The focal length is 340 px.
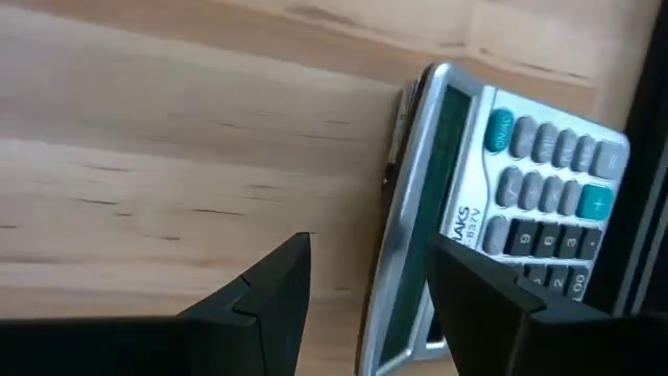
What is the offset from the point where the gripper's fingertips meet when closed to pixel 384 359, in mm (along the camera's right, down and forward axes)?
(6, 47, 19)

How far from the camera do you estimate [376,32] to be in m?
0.146

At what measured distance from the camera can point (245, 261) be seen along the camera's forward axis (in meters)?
0.151

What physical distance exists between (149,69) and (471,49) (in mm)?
138

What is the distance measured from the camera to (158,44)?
127mm

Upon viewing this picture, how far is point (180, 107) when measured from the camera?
13.3cm

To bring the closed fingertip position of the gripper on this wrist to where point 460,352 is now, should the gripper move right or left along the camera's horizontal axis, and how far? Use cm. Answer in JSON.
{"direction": "right", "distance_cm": 1.8}

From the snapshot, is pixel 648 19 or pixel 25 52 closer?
pixel 25 52

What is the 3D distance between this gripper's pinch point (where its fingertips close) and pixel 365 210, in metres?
0.051

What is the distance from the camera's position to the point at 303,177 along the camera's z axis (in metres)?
0.150

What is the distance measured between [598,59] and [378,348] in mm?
183

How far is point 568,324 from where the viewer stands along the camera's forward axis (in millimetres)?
52

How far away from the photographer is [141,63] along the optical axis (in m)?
0.127

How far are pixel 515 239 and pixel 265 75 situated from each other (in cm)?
13.3

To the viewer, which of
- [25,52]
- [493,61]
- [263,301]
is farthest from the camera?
[493,61]

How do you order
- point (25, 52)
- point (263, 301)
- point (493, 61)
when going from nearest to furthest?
1. point (263, 301)
2. point (25, 52)
3. point (493, 61)

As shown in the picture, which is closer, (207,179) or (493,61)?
(207,179)

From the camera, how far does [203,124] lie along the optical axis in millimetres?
136

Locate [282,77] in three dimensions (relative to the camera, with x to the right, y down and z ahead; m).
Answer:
(-0.024, -0.046, 0.140)

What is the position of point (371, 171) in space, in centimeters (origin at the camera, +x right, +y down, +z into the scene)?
(1.4, -0.8, 15.7)

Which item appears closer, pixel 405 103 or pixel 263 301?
pixel 263 301

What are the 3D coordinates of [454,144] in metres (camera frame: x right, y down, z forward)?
(0.042, -0.016, 0.126)

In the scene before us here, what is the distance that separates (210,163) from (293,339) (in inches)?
3.38

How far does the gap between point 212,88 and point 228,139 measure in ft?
0.068

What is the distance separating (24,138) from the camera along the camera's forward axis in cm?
12.2

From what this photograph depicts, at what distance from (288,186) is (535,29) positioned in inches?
5.58

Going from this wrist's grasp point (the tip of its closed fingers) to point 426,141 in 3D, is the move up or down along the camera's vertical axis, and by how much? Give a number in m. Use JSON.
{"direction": "up", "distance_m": 0.034}
